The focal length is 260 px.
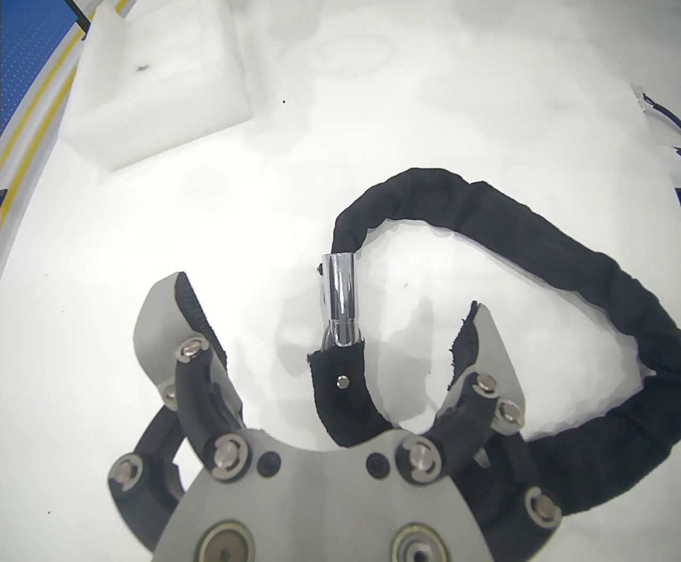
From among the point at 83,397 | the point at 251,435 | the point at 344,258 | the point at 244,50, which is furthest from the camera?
the point at 244,50

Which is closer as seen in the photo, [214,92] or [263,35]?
[214,92]

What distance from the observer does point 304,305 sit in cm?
17.4

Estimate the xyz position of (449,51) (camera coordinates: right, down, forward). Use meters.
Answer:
(0.113, -0.215, 0.219)

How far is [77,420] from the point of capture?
0.581ft

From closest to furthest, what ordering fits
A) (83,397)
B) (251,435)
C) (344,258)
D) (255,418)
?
(251,435)
(344,258)
(255,418)
(83,397)

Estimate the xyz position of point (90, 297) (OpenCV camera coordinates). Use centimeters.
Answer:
(-20.0, 1.0, 20.5)

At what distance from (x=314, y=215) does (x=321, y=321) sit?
0.080 m

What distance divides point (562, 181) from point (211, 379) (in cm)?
24.7

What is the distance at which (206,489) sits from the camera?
0.183ft

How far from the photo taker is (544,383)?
0.140 m

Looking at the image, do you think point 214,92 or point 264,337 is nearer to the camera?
point 264,337

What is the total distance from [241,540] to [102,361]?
20.8 centimetres

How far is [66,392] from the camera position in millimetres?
185

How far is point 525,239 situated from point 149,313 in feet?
0.641

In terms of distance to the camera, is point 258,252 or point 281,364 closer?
point 281,364

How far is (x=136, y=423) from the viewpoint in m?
0.170

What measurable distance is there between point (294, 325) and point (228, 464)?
11.5 centimetres

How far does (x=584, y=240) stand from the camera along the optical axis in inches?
6.18

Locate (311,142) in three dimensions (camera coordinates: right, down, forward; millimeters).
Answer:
(-12, -121, 212)

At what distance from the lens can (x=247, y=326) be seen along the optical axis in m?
0.177

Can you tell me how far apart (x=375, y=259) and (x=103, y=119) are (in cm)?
25.4

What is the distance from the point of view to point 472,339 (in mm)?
100
